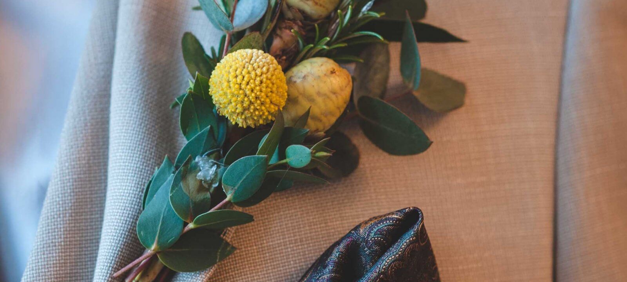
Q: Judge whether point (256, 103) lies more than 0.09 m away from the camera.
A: Yes
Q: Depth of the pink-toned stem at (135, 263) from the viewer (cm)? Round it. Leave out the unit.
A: 21
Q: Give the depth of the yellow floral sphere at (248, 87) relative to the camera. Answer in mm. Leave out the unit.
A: 190
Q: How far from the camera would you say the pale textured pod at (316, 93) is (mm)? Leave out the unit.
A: 207
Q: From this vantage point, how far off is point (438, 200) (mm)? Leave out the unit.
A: 258
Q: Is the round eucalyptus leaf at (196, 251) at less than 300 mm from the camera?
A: Yes
